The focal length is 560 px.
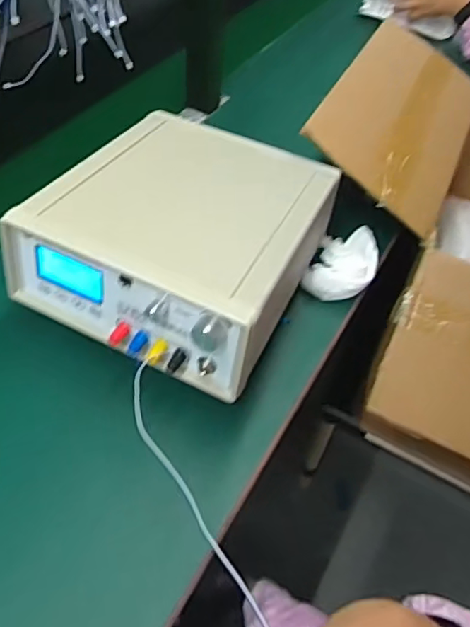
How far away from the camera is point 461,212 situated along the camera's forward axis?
99.0 centimetres

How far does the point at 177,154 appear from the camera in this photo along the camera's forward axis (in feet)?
1.995

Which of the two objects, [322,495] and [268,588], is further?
[322,495]

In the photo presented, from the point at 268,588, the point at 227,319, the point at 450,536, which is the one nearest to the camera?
the point at 227,319

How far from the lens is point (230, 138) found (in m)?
0.658

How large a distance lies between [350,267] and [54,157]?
0.456 metres

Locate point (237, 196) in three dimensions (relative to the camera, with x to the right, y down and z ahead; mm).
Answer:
(2, -125, 574)

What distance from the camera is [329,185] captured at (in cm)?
59.7

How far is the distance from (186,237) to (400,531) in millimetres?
964

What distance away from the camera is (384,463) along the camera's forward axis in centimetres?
129.0

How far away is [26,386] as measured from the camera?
60.2cm

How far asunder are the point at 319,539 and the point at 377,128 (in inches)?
35.33

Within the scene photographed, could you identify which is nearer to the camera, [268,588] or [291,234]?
[291,234]

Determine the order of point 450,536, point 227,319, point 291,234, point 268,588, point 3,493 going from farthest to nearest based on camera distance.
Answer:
point 450,536
point 268,588
point 3,493
point 291,234
point 227,319

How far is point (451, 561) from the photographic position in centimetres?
120.5

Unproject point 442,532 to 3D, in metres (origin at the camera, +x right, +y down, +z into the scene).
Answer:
(0.411, 0.417, 1.226)

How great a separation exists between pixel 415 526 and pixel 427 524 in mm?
25

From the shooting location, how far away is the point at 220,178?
59.2cm

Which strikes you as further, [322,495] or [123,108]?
[322,495]

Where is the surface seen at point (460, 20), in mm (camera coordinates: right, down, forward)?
(429, -554, 973)

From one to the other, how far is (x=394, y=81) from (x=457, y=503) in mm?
870

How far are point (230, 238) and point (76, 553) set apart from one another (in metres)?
0.330

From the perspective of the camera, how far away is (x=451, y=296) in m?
0.679
